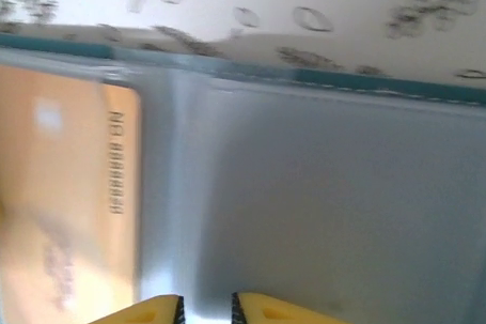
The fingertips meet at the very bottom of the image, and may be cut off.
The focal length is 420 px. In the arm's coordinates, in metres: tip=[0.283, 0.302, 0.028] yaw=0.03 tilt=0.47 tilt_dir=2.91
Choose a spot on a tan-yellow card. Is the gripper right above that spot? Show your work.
Tan-yellow card: pixel (57, 135)
Going straight down, the gripper lands at: (224, 290)
Offset right in the image ≈ -0.049 m
Offset up in the image ≈ 0.033 m
Image right, in the arm's axes = (cos(yaw), sin(yaw)) = (cos(0.03), sin(0.03)) = (1.000, 0.030)
Image up, in the arm's axes = (-sin(yaw), cos(yaw)) = (-0.030, 1.000)
Move = offset right × image right + offset up × image up = -0.049 × (1.000, 0.030) + 0.033 × (-0.030, 1.000) = (-0.050, 0.032) m
New position = tip + move = (0.283, 0.302) + (-0.050, 0.032) = (0.233, 0.334) m
Length of the move = √((-0.050)² + 0.032²) = 0.059 m
Lined up (within 0.02 m)? 0.059 ≥ 0.02, so no
